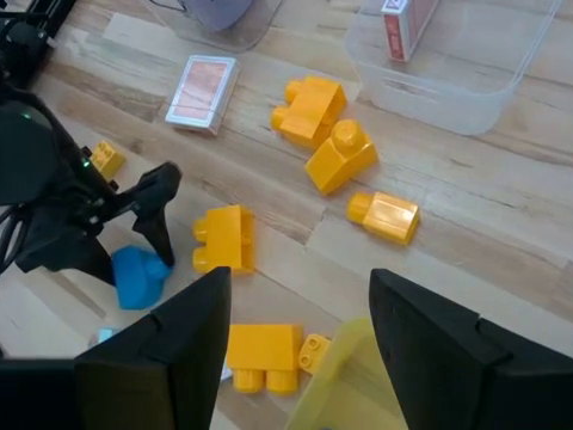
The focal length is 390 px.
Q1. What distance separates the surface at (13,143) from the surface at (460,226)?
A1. ~0.358 m

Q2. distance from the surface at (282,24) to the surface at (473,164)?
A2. ~0.271 m

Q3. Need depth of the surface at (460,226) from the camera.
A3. ~0.341 m

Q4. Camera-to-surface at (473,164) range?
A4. ~0.351 m

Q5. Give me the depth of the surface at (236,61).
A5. ~0.453 m

